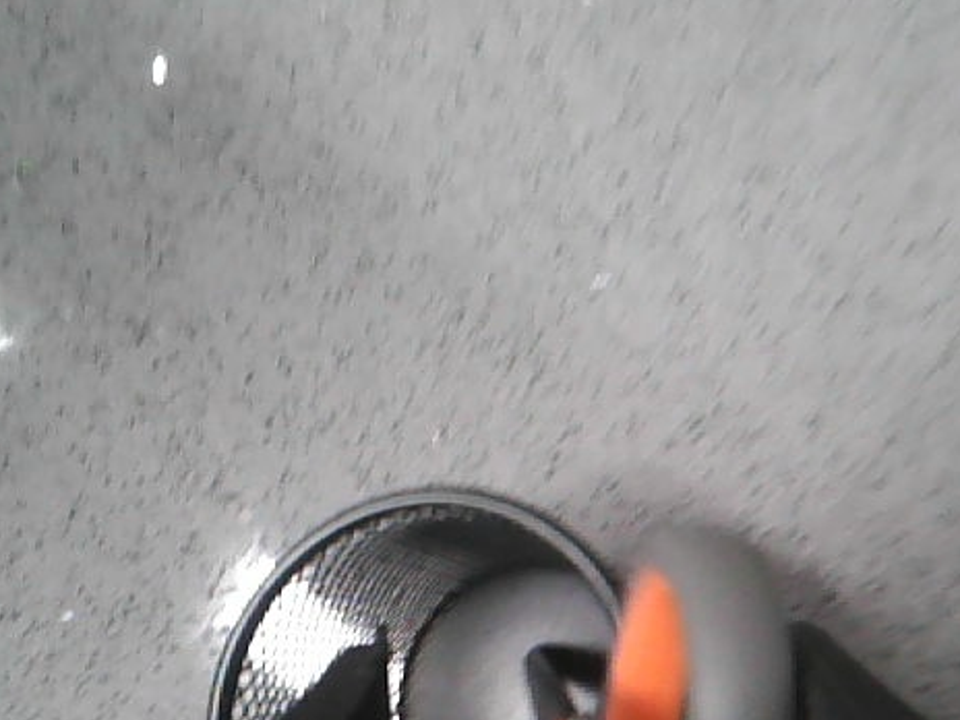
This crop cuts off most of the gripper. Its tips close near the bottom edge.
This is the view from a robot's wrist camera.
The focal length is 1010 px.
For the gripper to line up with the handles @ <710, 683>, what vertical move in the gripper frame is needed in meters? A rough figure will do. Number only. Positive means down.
-0.01
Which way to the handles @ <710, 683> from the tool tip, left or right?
right
